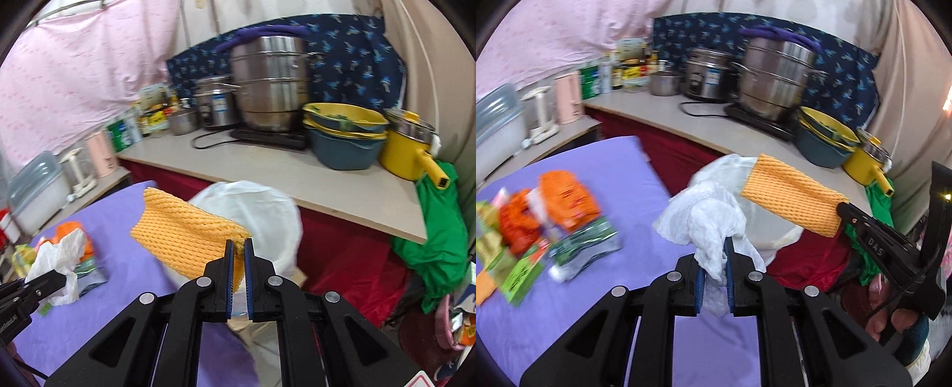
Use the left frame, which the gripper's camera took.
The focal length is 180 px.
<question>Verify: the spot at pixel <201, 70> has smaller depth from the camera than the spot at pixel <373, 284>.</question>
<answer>no</answer>
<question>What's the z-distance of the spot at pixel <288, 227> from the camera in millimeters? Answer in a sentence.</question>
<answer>From where the picture was taken, the spot at pixel <288, 227> is about 311 millimetres away.</answer>
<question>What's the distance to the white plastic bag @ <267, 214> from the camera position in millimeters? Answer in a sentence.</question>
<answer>From the lens, the white plastic bag @ <267, 214> is about 390 millimetres away.</answer>
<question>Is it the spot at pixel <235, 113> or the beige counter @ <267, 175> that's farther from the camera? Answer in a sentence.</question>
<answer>Of the spot at pixel <235, 113> and the beige counter @ <267, 175>, the one with the larger depth is the spot at pixel <235, 113>.</answer>
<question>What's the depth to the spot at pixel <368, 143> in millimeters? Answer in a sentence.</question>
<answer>Judging by eye, the spot at pixel <368, 143> is 325 millimetres from the camera.</answer>
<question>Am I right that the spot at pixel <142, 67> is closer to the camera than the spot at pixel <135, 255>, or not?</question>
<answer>no</answer>
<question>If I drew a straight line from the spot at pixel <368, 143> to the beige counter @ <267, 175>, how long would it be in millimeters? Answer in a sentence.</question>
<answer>The segment joining the spot at pixel <368, 143> and the beige counter @ <267, 175> has a length of 256 millimetres.</answer>
